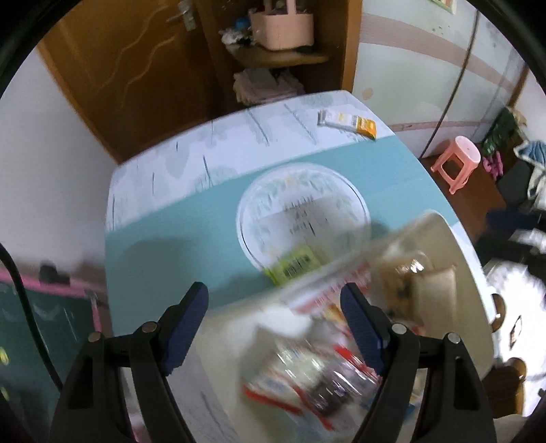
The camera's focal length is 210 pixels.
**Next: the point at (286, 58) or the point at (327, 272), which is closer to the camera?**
the point at (327, 272)

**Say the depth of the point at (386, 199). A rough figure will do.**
0.31 m

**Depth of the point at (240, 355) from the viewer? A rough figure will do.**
0.24 m

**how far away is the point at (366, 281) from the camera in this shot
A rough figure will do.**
0.20 m

